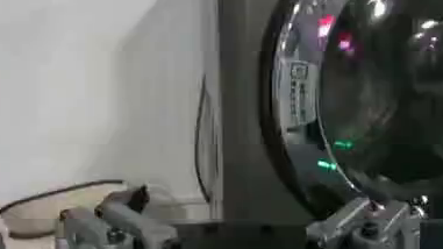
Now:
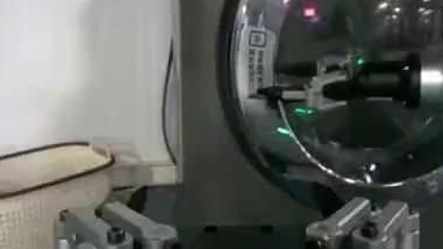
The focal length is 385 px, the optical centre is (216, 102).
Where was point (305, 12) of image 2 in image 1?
[341, 44]
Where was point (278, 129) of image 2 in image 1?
[319, 163]
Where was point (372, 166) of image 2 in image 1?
[424, 200]
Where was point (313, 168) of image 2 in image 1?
hidden
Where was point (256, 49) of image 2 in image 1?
[297, 81]
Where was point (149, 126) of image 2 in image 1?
[182, 164]
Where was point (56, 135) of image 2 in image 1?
[92, 174]
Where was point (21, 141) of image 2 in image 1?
[57, 180]
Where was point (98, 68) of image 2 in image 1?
[132, 107]
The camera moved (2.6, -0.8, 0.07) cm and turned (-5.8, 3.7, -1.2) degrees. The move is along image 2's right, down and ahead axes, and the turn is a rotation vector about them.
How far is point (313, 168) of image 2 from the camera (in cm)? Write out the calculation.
Match in image 1: hidden, so can't triangulate
Estimated depth: about 62.2 cm
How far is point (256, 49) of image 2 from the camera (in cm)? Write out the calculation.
Match in image 1: (297, 81)
Lens distortion: small
Corrected for the turn = (297, 81) rotated by (5.8, -3.7, 1.2) degrees = (273, 43)
Disparity in x = 273 - 256 = 17 px
Pixels from centre = 273 - 216 = 57 px
Depth = (focal length * move right - pixels from centre * move ahead) / disparity = (385 * 2.6 - 57 * 0.07) / 17 = (1001 - 3.99) / 17 = 997.01 / 17 = 58.6 cm
